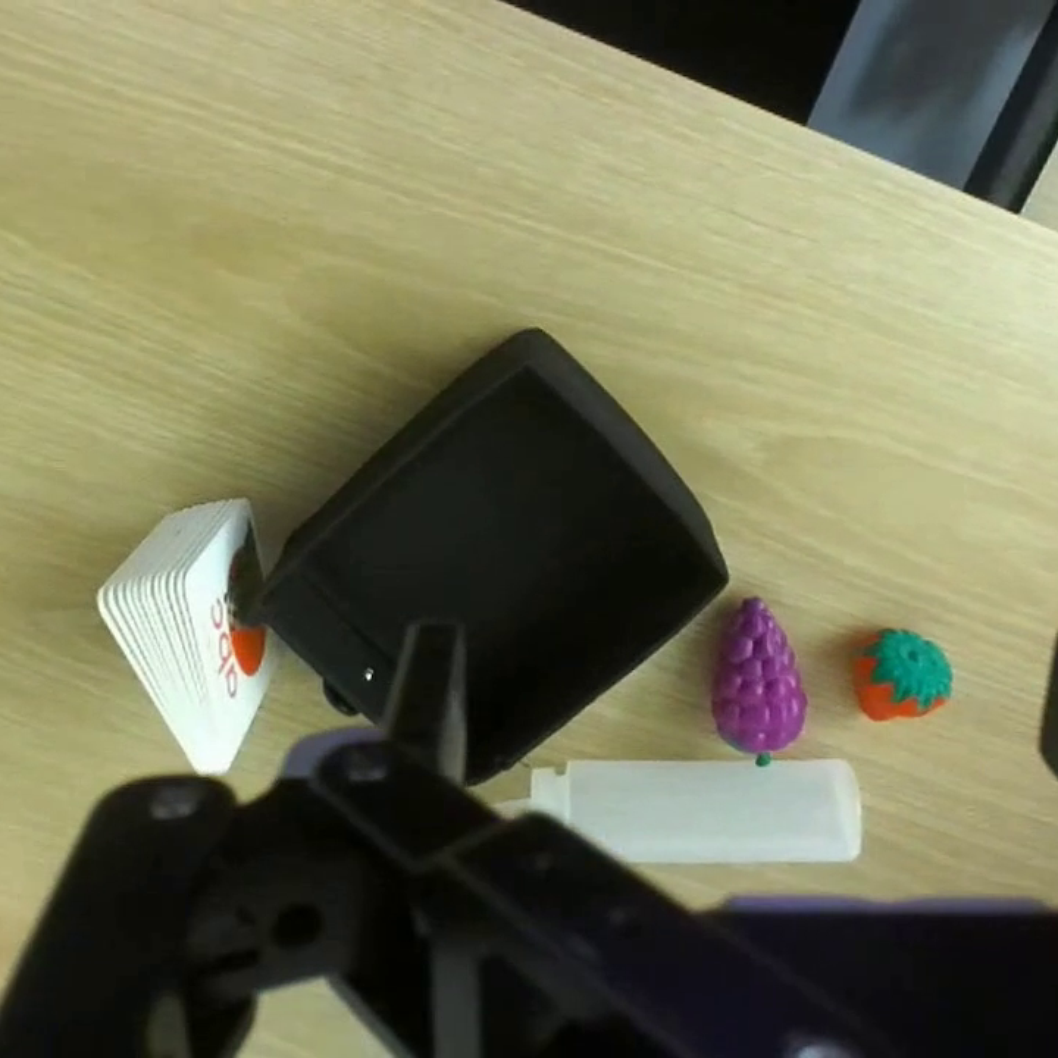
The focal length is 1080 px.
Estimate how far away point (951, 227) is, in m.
0.475
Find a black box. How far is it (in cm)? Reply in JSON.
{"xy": [517, 544], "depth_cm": 52.4}
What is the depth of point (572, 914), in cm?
8.6
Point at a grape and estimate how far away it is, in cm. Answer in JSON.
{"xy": [757, 684], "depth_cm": 51.8}
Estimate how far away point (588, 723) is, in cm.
56.6
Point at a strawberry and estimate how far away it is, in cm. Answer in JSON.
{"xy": [904, 673], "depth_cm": 51.4}
